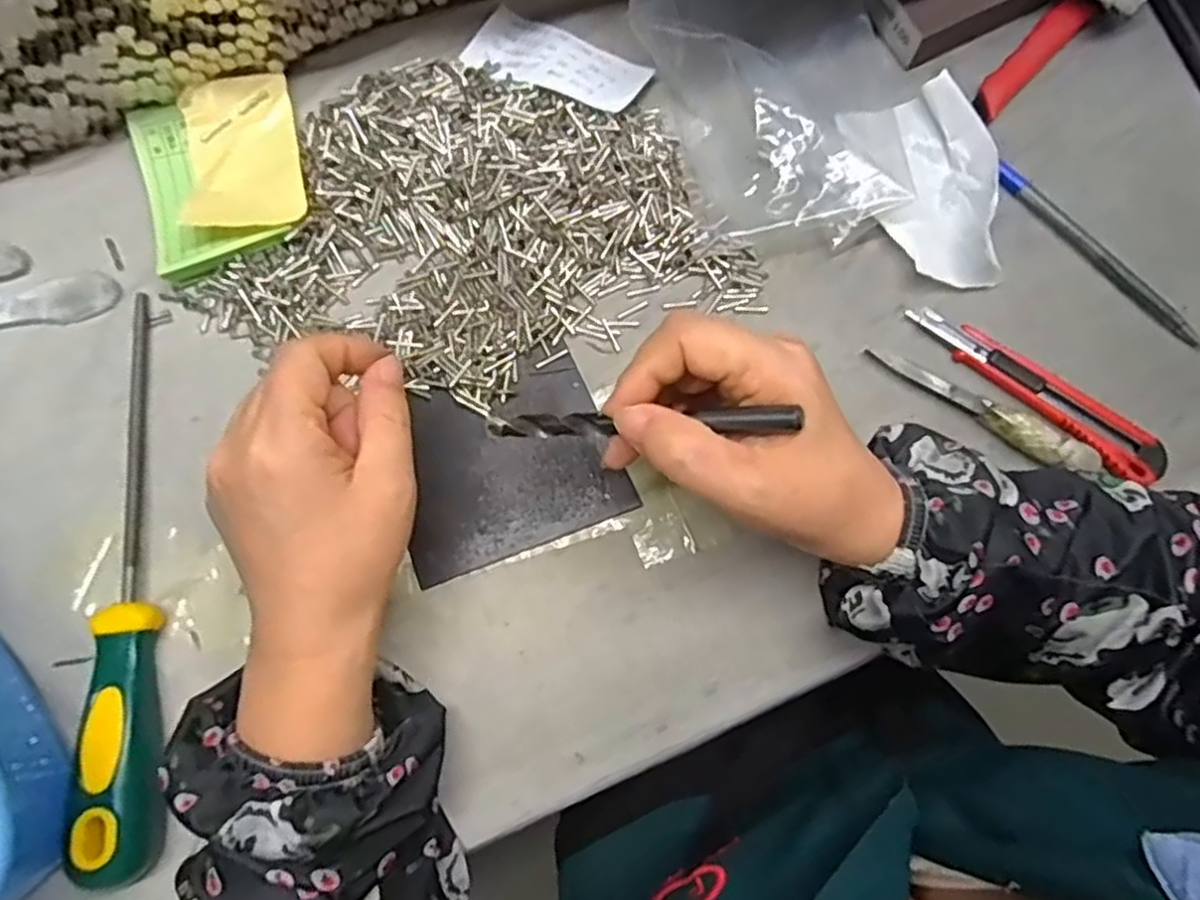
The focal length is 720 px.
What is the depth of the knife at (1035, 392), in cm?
35.6
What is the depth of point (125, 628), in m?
0.303
